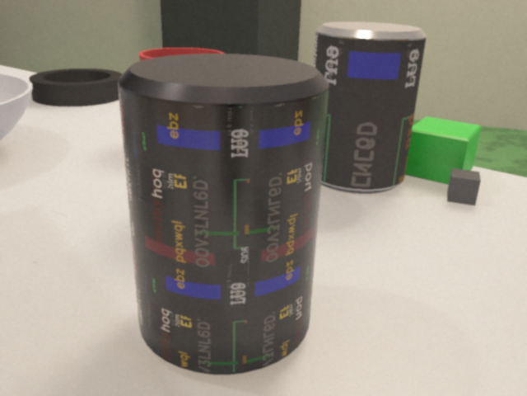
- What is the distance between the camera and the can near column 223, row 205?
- About 15.9cm.
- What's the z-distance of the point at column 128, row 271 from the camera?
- About 25.7cm.
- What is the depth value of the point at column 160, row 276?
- About 17.7cm.
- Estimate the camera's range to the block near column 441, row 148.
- About 37.1cm.
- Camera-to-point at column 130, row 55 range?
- About 343.8cm.
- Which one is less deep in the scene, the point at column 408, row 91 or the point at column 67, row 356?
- The point at column 67, row 356.
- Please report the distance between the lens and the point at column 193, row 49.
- About 45.2cm.
